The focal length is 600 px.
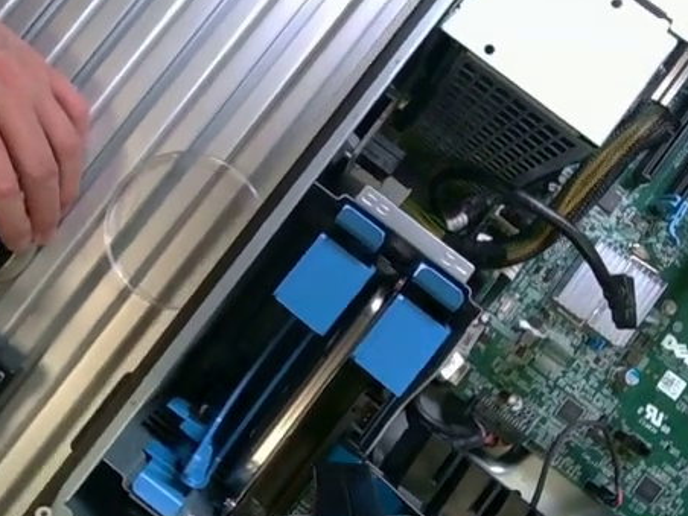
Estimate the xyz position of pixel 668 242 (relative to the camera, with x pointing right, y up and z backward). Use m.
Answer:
(0.183, 0.009, -0.351)

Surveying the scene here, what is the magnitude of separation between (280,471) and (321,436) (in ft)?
0.058

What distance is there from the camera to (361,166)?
216 mm

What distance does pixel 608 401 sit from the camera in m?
0.343

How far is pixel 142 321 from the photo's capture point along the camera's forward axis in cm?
34.8

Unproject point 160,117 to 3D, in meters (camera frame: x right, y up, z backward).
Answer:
(-0.112, 0.085, -0.356)

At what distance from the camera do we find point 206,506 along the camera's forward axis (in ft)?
0.670

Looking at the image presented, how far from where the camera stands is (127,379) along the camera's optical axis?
0.179 metres

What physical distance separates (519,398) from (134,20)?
1.042 feet

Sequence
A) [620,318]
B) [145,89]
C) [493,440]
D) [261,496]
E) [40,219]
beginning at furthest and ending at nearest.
[145,89]
[493,440]
[40,219]
[620,318]
[261,496]

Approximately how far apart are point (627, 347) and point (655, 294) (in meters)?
0.033

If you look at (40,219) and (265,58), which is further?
(265,58)

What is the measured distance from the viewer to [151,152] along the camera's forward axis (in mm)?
354

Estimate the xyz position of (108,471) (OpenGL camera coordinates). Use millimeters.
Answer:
(-76, -69, -189)

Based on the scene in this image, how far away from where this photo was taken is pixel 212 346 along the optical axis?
0.242m

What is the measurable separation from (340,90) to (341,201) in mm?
190

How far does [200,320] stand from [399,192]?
4.38 inches

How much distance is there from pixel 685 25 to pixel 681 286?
19.6 cm

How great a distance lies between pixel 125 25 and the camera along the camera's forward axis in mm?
357

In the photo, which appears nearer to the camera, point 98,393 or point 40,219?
point 40,219

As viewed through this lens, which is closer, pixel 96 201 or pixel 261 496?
pixel 261 496

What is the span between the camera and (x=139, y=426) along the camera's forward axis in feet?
0.736

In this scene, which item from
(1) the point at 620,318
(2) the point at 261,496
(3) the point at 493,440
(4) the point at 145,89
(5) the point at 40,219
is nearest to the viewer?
(2) the point at 261,496
